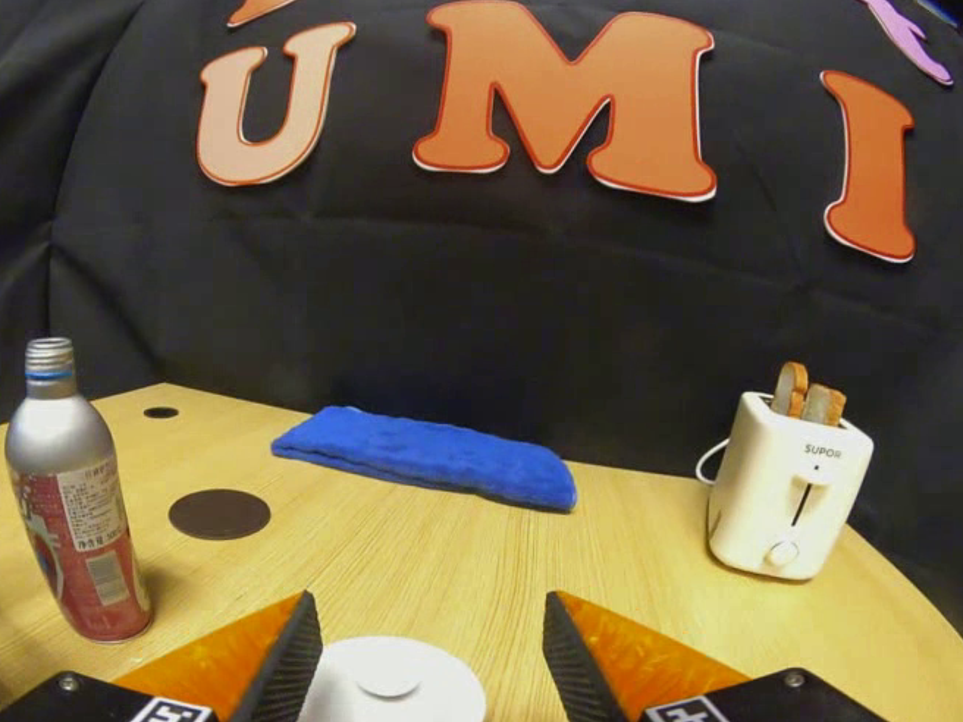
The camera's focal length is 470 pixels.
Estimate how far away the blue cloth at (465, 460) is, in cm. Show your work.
Real size ≈ 37.8 cm
Endpoints: (291, 428), (573, 481)
Size in the image = √((573 − 291)² + (481 − 428)²) = 287 px
Distance = focal length × real size / size in the image = 470 × 37.8 / 287 = 61.9 cm
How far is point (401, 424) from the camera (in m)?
0.680
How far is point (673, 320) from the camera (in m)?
0.521
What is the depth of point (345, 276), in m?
0.651
